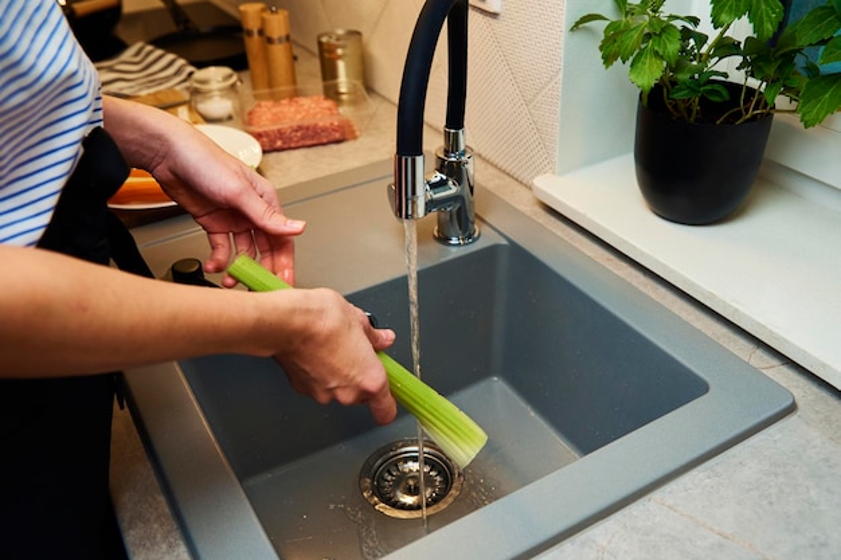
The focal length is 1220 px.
> What distance separates the raw minced meat from the camera?
About 170cm.
> Do you think the black plant pot or the striped kitchen towel is closer to the camera?
The black plant pot.
> Depth check: which is nearer the camera, the wooden pepper grinder near (280,51) or the sink drain strainer?
The sink drain strainer.
> I'd like to know which is nearer the camera: the spot at pixel (667,153) or the spot at pixel (22,462).
The spot at pixel (22,462).
> How much distance separates the camera from the spot at pixel (210,42)?
About 202cm.
